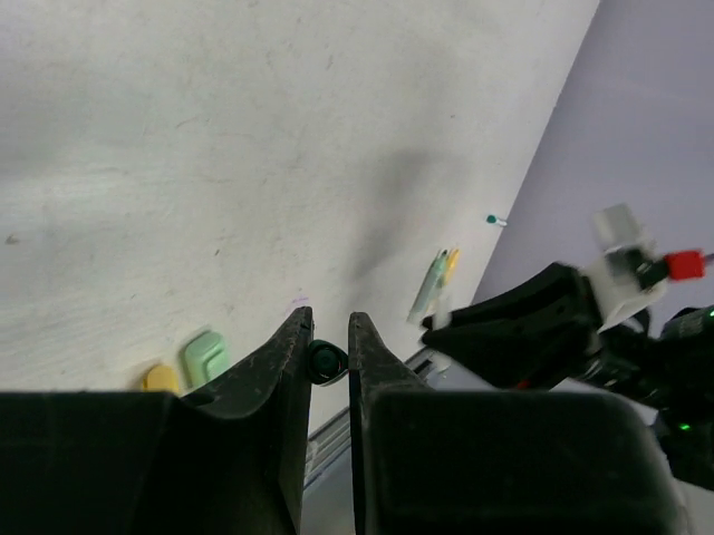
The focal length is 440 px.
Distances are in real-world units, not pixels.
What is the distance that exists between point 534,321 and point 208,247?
0.760 feet

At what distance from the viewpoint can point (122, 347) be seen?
0.682 feet

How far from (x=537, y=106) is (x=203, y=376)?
59.9 cm

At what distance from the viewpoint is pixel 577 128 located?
73.2 centimetres

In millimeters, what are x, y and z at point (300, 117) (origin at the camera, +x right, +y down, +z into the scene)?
(-26, -84, 237)

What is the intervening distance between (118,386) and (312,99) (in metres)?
0.18

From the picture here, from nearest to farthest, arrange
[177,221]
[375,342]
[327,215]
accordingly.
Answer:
[375,342] → [177,221] → [327,215]

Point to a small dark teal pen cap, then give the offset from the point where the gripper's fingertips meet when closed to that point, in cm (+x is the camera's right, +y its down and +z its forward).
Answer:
(325,360), offset (-0.1, 0.8, -2.5)

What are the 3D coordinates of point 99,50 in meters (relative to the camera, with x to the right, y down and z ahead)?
(-0.083, -0.074, 0.145)

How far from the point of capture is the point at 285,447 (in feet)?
0.27

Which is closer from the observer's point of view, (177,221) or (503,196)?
(177,221)

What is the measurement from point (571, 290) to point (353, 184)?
6.95 inches

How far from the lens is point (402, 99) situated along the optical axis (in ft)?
1.03

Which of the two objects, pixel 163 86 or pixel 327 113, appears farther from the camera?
pixel 327 113

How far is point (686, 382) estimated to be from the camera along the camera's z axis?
11.89 inches

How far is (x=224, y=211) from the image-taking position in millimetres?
223

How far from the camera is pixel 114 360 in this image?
207 millimetres

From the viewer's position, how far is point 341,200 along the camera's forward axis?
1.012 ft
